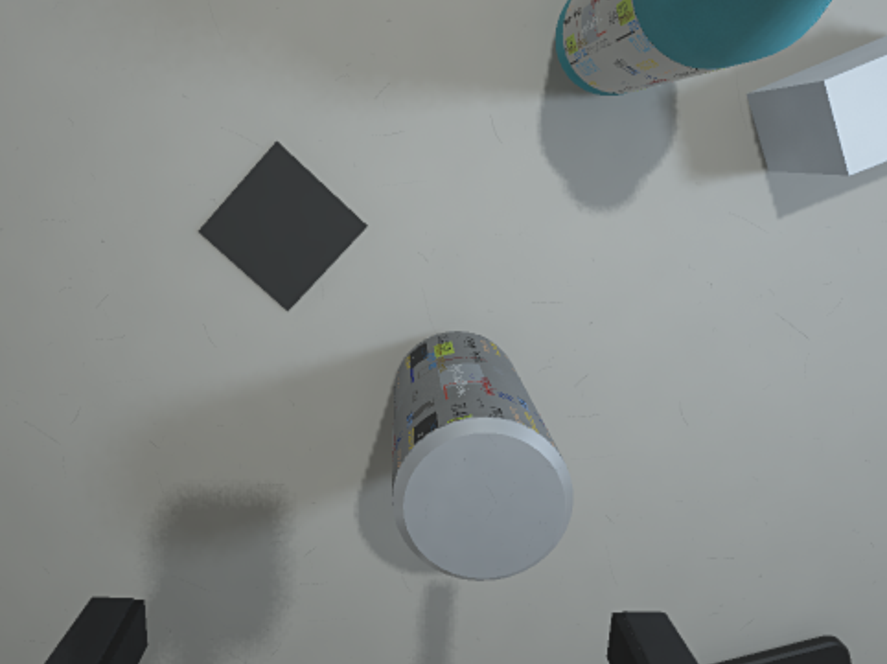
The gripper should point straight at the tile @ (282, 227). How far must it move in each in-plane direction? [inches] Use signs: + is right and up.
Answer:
[-2.1, 2.2]
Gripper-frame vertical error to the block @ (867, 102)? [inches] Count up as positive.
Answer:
4.5
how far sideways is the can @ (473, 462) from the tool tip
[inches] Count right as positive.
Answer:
1.3
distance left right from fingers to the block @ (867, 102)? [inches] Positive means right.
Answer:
7.6
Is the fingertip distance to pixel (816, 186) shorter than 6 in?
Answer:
No
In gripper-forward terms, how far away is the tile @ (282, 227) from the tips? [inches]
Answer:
8.5
